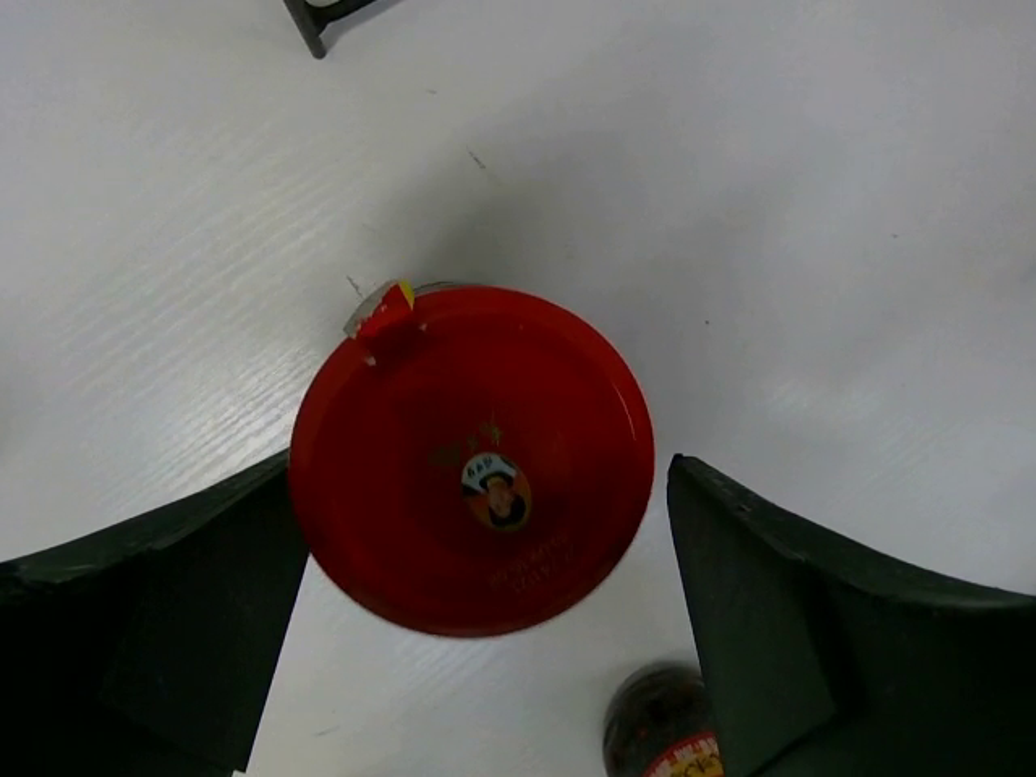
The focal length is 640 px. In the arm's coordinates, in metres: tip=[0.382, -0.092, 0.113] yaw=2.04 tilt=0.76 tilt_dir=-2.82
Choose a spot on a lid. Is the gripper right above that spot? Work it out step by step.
Lid: pixel (473, 465)
Where the gripper would land: (492, 465)
Error right in the picture ≈ -0.006 m
Error up in the picture ≈ 0.008 m
Picture right, in the arm's axes = (cos(yaw), sin(yaw)) = (cos(2.04), sin(2.04)) = (-0.452, 0.892)
Picture up, in the arm's axes = (-sin(yaw), cos(yaw)) = (-0.892, -0.452)
Move = error right × picture right + error up × picture up = -0.006 × (-0.452, 0.892) + 0.008 × (-0.892, -0.452) = (-0.004, -0.009) m
New position = tip + move = (0.382, -0.092) + (-0.004, -0.009) = (0.378, -0.101) m
Distance to move = √((-0.004)² + (-0.009)²) = 0.010 m
Lined up (within 0.02 m)? 0.010 < 0.02, so yes
